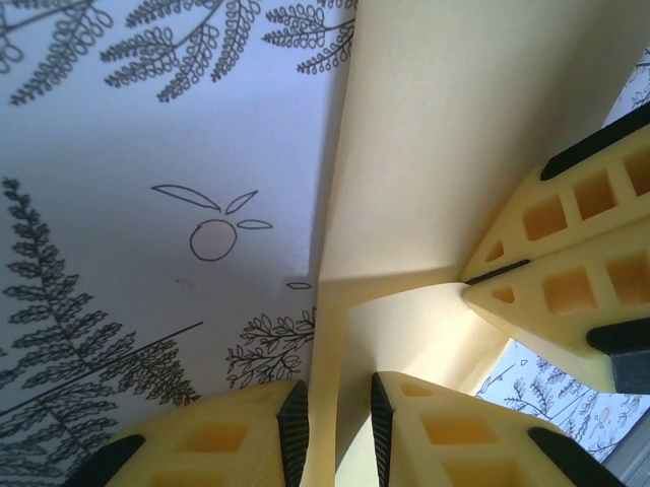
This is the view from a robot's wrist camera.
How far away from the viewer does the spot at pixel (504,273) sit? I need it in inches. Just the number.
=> 4.0
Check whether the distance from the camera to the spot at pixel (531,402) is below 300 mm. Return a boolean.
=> true
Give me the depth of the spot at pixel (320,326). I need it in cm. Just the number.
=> 9.0
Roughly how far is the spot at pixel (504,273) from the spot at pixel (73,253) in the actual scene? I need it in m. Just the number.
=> 0.094
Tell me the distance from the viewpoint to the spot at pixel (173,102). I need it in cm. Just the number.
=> 6.4
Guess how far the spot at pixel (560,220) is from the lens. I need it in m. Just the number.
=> 0.099
